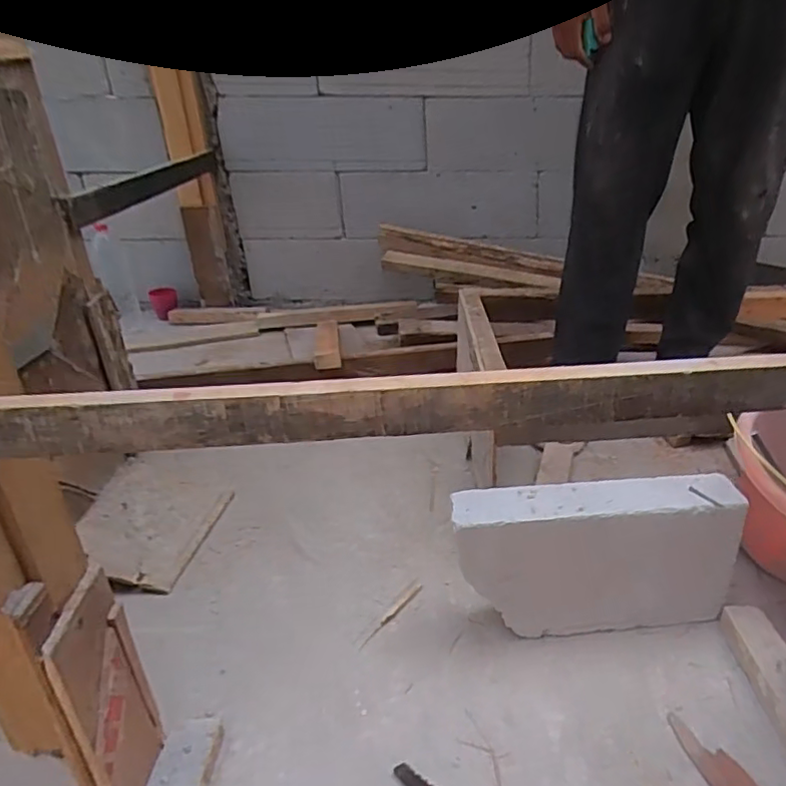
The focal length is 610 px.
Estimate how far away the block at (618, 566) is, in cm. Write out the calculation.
Edge pixels: (457, 556), (742, 537)
Real size: about 37.9 cm
Size in the image = sqrt((742 - 457)^2 + (556 - 537)^2) = 286 px
Distance = focal length * real size / size in the image = 610 * 37.9 / 286 = 80.8 cm
